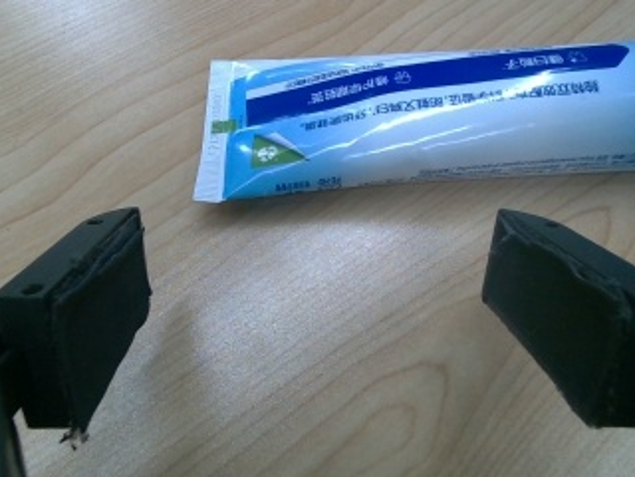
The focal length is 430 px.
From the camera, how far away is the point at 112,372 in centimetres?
7.9

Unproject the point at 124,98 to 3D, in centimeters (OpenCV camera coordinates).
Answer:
(-7.0, -5.0, 15.1)

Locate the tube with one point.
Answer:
(465, 120)

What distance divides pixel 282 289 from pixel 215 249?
0.077 ft

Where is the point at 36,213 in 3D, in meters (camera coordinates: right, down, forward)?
(-0.087, -0.008, 0.128)

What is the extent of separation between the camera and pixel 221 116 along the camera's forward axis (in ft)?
0.453

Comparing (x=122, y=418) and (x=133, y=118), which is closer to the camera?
(x=122, y=418)

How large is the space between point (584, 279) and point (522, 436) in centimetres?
5.5

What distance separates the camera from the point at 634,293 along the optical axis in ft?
0.223

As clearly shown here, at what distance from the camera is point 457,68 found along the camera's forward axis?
12.7 centimetres

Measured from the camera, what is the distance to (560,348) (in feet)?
0.268

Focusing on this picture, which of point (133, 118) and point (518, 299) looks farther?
point (133, 118)

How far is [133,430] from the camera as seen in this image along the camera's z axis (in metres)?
0.104

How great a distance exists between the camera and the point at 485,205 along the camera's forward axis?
0.456 feet

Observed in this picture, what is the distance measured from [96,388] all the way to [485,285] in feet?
0.281

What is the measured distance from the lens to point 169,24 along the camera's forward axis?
0.556 feet

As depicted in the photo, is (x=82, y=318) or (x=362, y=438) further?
(x=362, y=438)
